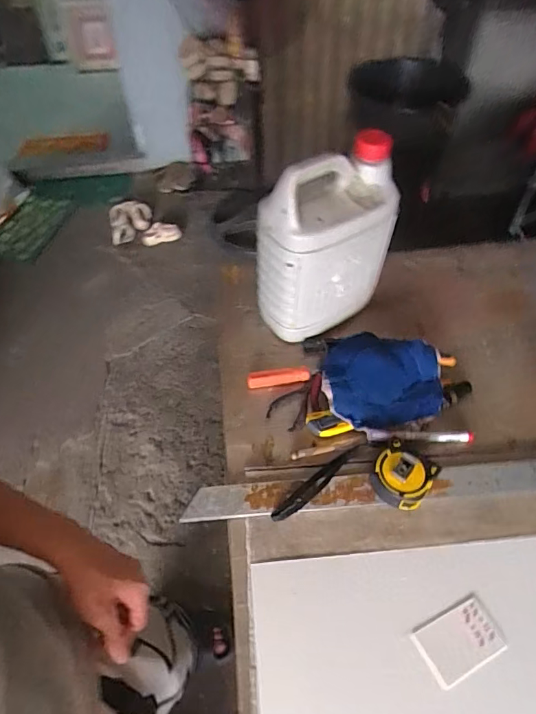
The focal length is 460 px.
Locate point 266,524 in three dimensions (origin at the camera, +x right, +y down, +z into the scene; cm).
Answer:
(-0.1, 19.5, 53.5)

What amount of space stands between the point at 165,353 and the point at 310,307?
1.225 meters

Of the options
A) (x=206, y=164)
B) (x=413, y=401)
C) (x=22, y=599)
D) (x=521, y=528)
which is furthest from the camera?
(x=206, y=164)

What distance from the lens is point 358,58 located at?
79.89 inches

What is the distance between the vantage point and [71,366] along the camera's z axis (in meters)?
1.813

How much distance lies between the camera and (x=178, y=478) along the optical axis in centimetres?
142.8

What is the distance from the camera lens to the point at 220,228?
225.7 cm

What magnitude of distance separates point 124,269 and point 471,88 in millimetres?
1586

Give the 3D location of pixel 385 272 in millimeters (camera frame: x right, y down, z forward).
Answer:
(198, -142, 781)

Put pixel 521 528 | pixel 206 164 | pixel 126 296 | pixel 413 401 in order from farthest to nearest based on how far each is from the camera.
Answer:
pixel 206 164
pixel 126 296
pixel 413 401
pixel 521 528

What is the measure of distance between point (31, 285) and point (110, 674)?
209.4cm

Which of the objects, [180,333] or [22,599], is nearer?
[22,599]

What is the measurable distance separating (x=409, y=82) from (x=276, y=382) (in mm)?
1664

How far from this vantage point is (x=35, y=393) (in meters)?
1.744

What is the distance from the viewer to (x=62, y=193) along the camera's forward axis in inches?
97.12

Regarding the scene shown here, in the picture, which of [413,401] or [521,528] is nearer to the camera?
[521,528]

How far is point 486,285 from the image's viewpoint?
2.542 feet

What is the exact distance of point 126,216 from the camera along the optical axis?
7.508 ft

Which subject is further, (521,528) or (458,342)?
(458,342)

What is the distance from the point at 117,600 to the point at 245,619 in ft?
0.447

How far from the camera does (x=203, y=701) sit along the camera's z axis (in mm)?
1072

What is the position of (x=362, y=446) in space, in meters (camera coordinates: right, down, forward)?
(0.120, 0.114, 0.585)

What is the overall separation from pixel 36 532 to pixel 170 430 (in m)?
1.156
